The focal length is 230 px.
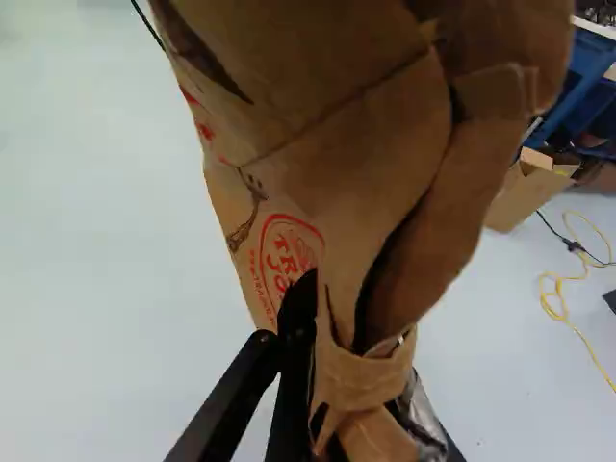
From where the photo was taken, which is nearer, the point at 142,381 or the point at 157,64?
the point at 142,381

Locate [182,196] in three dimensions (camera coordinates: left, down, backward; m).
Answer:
(0.772, -0.257, -1.331)

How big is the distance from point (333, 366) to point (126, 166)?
1.858 m

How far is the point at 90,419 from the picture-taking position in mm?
703

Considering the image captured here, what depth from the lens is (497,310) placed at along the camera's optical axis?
109.9 centimetres

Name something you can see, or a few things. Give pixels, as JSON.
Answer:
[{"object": "bag", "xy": [356, 153]}]

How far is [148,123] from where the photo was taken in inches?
68.40

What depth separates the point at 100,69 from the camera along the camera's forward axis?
2.225 meters

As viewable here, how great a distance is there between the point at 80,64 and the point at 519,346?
427.8cm

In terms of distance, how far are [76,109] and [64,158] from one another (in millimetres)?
703

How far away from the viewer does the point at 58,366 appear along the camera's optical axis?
77.2 cm

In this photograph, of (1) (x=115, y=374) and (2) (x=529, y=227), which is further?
(2) (x=529, y=227)

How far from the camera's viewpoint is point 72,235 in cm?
109.1

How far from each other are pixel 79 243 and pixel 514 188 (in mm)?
2235

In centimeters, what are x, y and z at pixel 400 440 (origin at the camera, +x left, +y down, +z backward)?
(-3.5, 8.2, -9.2)

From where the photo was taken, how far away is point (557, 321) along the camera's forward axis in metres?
1.090

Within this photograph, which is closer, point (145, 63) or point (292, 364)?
point (292, 364)

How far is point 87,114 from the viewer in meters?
1.727
